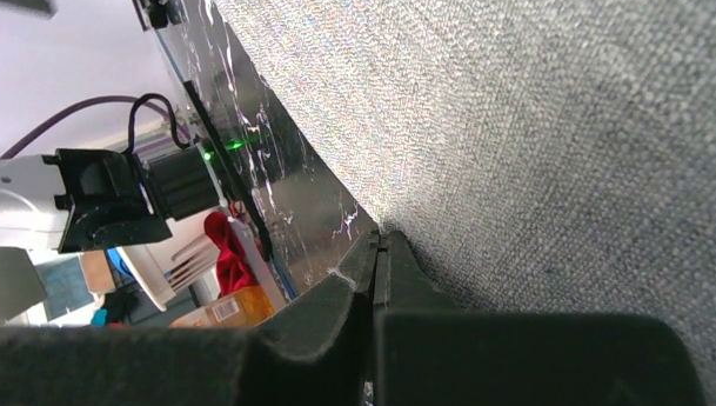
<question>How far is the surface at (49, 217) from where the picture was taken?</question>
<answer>Approximately 0.42 m</answer>
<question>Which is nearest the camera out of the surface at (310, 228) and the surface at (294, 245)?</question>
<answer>The surface at (310, 228)</answer>
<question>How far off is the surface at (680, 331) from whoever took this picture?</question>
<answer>Approximately 0.07 m</answer>
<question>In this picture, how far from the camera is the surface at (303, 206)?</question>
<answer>Approximately 0.26 m</answer>
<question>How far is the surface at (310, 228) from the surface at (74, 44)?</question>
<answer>Approximately 0.54 m</answer>
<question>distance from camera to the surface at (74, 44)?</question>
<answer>Approximately 0.65 m</answer>
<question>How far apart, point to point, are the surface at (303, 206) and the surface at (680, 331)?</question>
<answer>Approximately 0.21 m</answer>
